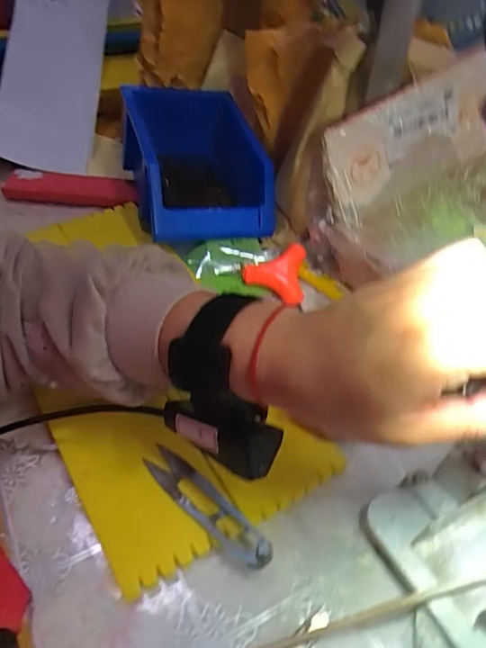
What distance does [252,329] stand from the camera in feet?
0.841

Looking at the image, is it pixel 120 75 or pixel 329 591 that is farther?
pixel 120 75

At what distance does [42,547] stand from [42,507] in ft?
0.086

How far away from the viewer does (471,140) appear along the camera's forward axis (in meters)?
0.448

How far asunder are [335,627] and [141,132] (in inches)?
17.12

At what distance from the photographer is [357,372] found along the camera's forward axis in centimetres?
20.7

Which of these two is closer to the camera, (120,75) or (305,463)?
(305,463)

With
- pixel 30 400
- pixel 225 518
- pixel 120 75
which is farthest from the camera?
pixel 120 75

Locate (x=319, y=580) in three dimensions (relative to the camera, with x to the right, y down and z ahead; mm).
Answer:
(46, 154, 309)

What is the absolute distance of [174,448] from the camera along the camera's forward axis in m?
0.350

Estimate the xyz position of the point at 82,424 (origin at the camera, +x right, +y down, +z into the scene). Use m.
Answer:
(-0.112, 0.070, 0.360)

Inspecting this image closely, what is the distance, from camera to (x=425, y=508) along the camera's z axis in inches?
12.51

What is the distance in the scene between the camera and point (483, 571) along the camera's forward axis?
0.969 feet

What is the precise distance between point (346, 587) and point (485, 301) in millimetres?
191

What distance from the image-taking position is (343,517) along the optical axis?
339 millimetres

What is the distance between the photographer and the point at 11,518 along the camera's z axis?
33.1 cm

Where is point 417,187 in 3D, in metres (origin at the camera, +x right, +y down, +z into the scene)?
(0.152, -0.119, 0.450)

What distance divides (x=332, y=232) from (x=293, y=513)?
0.724 feet

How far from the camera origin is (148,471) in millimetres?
341

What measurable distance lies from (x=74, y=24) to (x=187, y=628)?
747 mm

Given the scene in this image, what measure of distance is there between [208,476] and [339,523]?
0.298 ft

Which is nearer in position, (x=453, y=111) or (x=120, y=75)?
(x=453, y=111)

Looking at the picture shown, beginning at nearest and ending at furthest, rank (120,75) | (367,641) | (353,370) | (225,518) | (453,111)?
(353,370) → (367,641) → (225,518) → (453,111) → (120,75)
